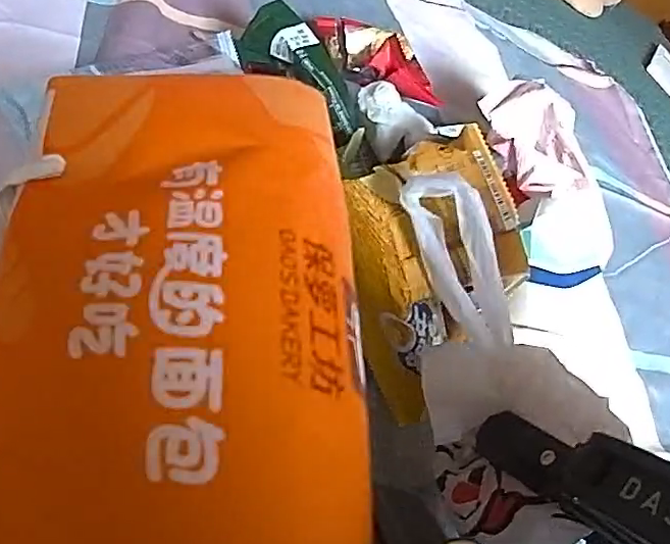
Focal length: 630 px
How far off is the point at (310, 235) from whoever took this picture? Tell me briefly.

Looks like 10.7 centimeters.

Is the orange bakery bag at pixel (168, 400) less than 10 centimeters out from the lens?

yes

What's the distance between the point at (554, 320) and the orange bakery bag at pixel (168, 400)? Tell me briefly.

36.8 centimeters or so.

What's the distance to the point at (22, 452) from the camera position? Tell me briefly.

It's 7.4 centimeters away.

